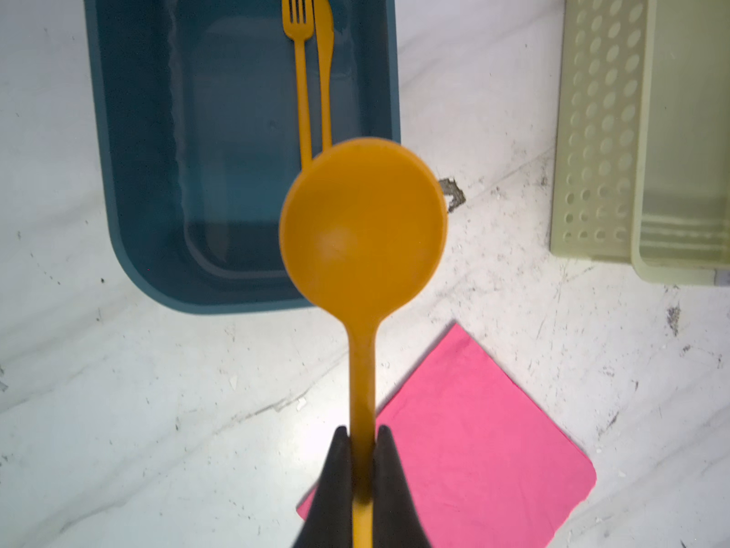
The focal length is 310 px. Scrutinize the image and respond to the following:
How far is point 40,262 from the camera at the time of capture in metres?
0.220

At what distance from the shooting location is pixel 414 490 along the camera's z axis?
26.8 cm

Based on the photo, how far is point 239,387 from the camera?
0.246 metres

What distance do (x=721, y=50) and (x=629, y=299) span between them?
0.762ft

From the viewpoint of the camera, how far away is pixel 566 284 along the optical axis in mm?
281

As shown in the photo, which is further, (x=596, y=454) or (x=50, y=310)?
(x=596, y=454)

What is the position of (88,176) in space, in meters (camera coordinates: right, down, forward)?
(-0.199, -0.066, 0.221)

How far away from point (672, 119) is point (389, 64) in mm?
289

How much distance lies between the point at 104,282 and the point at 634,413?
0.474 metres

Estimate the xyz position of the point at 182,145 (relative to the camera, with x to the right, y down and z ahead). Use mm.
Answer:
(-132, -87, 222)

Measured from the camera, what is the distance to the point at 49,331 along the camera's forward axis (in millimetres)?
224

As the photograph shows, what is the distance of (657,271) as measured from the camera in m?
0.196

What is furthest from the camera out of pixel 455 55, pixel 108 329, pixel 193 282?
pixel 455 55

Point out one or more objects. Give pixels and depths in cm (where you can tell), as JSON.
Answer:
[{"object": "blue tub", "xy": [133, 213], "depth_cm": 17.8}, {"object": "spoon", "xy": [363, 223]}, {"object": "knife", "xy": [325, 86], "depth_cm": 23.4}]

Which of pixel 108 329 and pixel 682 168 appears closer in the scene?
pixel 108 329

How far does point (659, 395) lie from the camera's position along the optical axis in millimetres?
303

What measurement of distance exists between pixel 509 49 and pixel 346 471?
31.4 cm

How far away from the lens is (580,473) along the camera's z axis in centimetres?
29.2
